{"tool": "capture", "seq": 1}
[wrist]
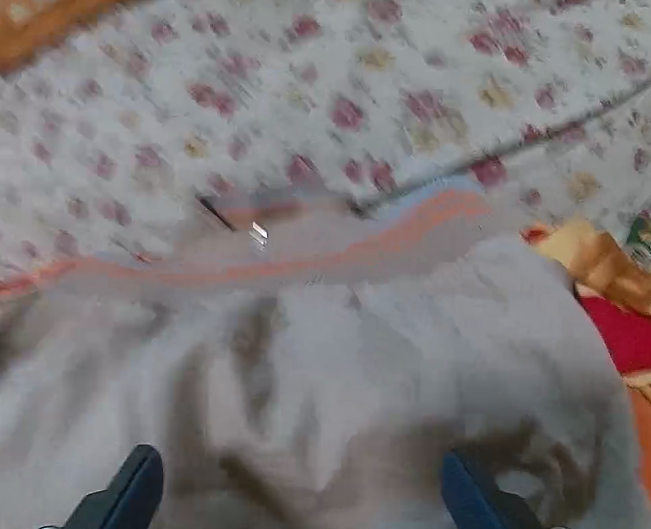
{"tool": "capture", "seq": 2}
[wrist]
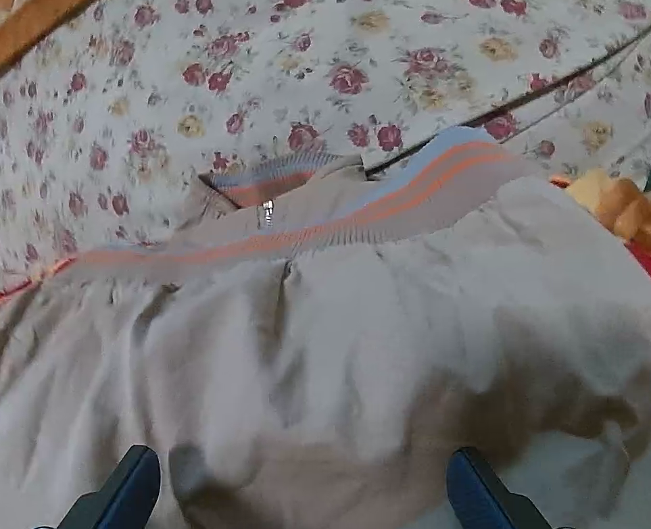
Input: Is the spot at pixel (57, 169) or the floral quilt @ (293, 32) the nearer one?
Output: the floral quilt @ (293, 32)
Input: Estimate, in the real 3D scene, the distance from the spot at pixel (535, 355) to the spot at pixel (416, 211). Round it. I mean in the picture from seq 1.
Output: 0.11 m
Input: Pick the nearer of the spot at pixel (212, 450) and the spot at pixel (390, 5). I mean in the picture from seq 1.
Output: the spot at pixel (212, 450)
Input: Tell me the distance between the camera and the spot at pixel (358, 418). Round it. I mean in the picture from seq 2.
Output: 0.12 m
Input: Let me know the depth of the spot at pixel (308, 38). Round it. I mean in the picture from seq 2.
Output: 0.31 m
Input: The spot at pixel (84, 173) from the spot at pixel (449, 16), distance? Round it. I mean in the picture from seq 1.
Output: 0.40 m
